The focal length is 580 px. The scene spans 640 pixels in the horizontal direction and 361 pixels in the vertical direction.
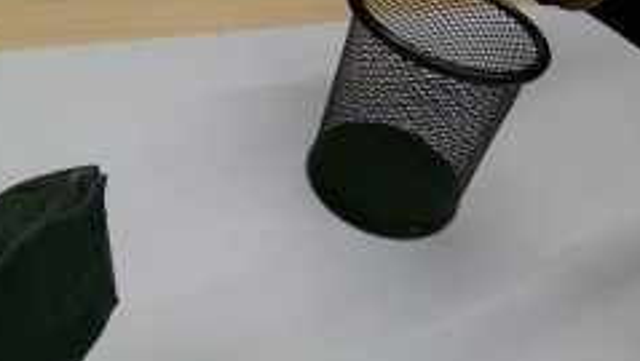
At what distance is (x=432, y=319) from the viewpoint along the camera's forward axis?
0.250m

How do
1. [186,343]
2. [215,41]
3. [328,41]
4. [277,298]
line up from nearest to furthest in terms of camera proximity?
[186,343]
[277,298]
[215,41]
[328,41]

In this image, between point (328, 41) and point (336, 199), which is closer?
point (336, 199)

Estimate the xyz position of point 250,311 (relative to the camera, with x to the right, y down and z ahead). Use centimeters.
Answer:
(-2.7, 5.2, 23.3)

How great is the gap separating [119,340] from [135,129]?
119 mm

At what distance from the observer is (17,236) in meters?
0.071

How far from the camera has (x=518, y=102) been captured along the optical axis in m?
0.404

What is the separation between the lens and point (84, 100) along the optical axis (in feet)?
0.993

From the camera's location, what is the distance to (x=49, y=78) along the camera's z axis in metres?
0.308

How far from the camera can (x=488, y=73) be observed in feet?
0.710

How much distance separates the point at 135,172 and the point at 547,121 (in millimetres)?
275

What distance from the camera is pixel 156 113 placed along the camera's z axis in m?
0.308

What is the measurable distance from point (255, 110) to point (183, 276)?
12.1 centimetres

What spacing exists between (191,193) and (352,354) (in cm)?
10.4

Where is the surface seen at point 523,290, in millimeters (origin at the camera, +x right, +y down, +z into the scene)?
(99, 53, 275)

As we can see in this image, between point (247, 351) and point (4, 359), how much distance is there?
0.522ft

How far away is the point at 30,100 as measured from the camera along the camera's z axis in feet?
0.963

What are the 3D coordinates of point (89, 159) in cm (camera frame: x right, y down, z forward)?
(-10.5, -1.0, 27.4)

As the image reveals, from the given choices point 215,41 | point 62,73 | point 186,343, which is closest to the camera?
point 186,343

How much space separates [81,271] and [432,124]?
0.175 meters

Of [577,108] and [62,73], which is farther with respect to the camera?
[577,108]

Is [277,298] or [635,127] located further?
[635,127]

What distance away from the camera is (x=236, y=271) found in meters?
0.245
